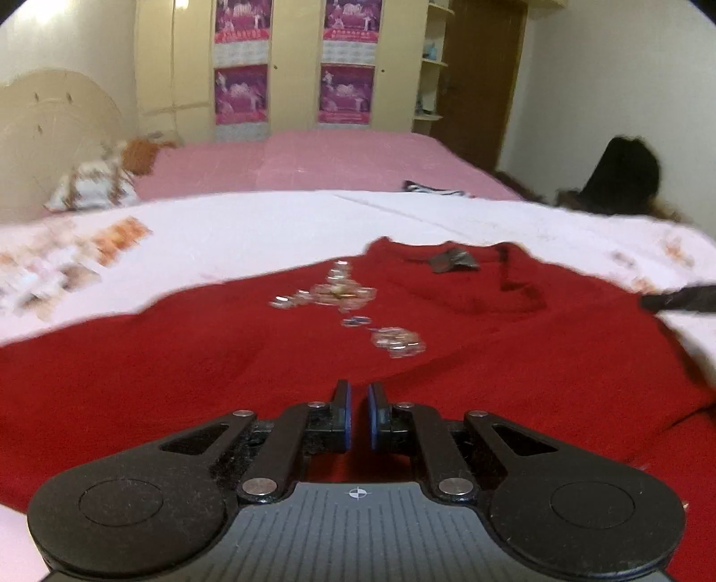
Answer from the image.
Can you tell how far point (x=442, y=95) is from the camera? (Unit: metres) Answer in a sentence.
The camera is 2.51 meters from point (x=442, y=95).
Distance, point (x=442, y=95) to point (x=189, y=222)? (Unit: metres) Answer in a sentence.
They're about 3.04 meters apart.
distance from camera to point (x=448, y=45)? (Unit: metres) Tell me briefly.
Around 2.16 meters.
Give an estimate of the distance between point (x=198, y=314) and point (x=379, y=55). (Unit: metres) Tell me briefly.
Estimated: 2.46 meters.
